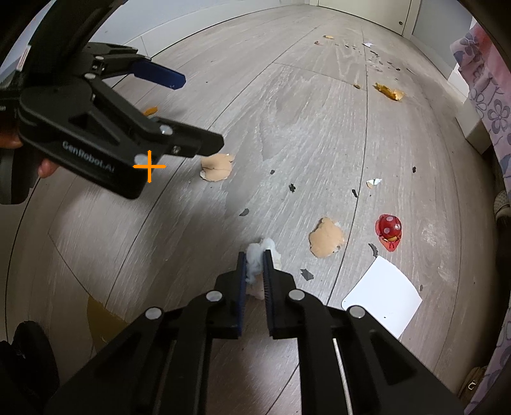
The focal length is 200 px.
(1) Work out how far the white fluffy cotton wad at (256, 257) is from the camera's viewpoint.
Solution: 125 mm
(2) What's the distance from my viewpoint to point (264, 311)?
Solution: 129 mm
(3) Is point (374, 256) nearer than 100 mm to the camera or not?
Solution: no
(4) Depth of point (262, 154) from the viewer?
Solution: 183 mm
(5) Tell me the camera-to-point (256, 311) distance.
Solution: 129 mm
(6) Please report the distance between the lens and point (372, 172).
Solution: 172 mm
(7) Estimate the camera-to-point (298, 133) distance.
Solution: 193 mm
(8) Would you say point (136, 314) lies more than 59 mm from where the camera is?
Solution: yes
